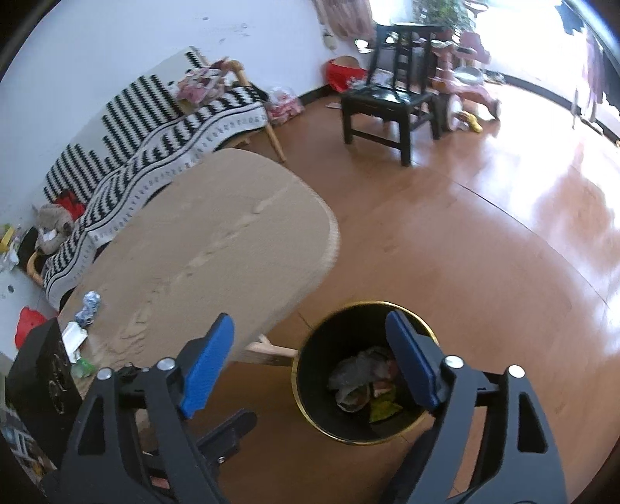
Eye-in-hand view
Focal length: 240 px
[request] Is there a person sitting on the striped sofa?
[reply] No, nobody is sitting there.
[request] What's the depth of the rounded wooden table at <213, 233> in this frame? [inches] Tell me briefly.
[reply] The range from the camera to the rounded wooden table at <213, 233> is 13.7 in.
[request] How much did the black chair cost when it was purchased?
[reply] The photo does not show the purchase price of the chair, so it cannot be determined.
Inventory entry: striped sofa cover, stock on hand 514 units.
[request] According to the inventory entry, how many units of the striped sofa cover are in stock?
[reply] 514 units
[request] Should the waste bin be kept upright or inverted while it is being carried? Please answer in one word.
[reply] Upright
